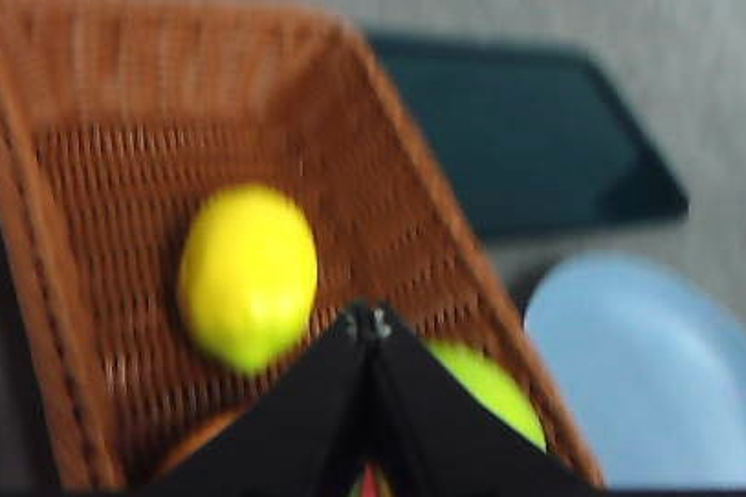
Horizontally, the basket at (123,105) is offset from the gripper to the left.
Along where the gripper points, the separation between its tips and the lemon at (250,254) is 7.1 inches.
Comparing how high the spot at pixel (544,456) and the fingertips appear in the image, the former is lower.
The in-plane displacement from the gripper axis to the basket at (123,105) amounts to 4.6 inches to the left and 1.7 inches down.
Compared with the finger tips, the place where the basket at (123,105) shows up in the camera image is higher.
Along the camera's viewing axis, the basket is 15.7 inches out.
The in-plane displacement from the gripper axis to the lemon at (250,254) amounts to 1.8 inches to the left and 2.9 inches down.
